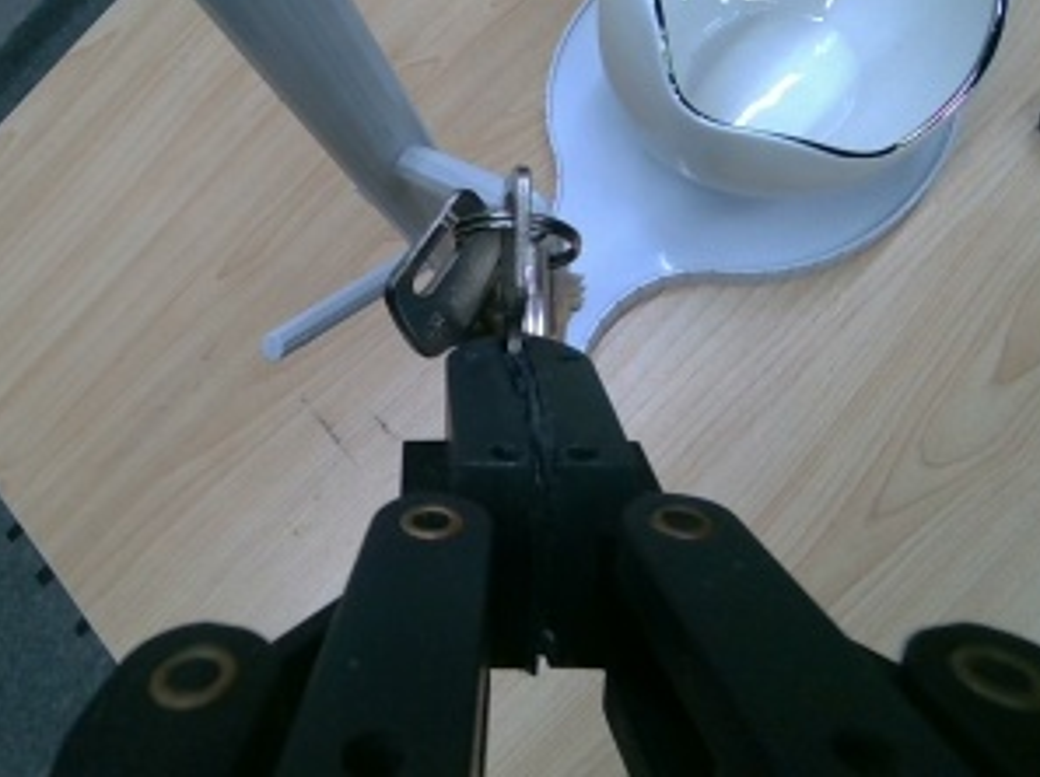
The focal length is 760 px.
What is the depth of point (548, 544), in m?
0.079
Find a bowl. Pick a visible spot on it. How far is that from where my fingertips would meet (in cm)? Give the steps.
Where the fingertips would meet: pixel (503, 400), depth ≈ 11.2 cm
Bowl: pixel (796, 50), depth ≈ 31.9 cm
Ahead = object depth - fingertip depth = 31.9 - 11.2 = 20.7 cm
Right of the fingertips ≈ 14.4 cm
Down from the fingertips ≈ -13.6 cm
Total distance = √(ahead² + right² + down²) = √(20.7² + 14.4² + (-13.6)²) = 28.6 cm
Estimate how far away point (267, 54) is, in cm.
12.6
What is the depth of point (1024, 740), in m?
0.050
